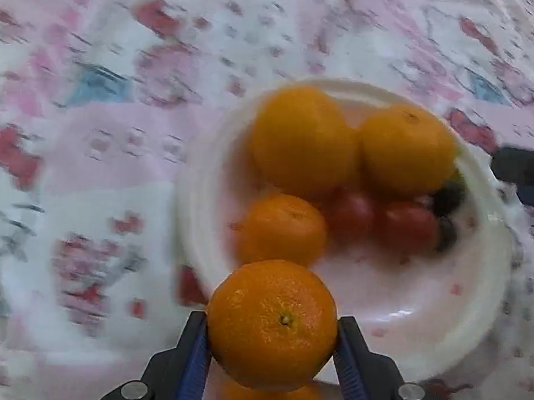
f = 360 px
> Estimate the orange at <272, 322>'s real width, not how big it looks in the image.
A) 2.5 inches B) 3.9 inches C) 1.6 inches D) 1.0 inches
C
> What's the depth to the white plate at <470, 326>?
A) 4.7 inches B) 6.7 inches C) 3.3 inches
B
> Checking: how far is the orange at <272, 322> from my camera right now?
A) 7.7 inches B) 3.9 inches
B
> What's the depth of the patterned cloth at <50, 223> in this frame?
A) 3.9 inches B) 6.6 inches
B
